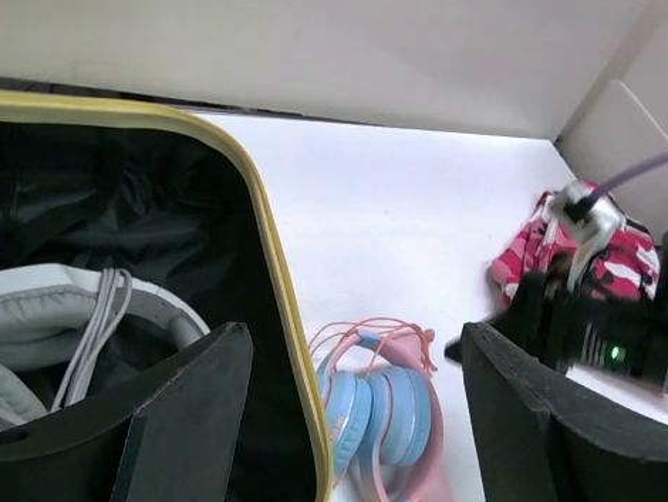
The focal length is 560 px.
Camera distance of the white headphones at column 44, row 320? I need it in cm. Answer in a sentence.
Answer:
From the lens, the white headphones at column 44, row 320 is about 41.5 centimeters away.
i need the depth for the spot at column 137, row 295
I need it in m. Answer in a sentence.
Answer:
The spot at column 137, row 295 lies at roughly 0.455 meters from the camera.
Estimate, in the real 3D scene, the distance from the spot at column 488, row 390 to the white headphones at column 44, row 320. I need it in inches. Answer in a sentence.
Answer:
As the crow flies, the spot at column 488, row 390 to the white headphones at column 44, row 320 is 15.3 inches.
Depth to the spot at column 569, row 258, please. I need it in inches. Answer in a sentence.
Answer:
Seen from the camera, the spot at column 569, row 258 lies at a depth of 16.5 inches.
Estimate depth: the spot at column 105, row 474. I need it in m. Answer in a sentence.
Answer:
The distance between the lens and the spot at column 105, row 474 is 0.072 meters.
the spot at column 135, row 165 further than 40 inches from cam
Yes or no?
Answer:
No
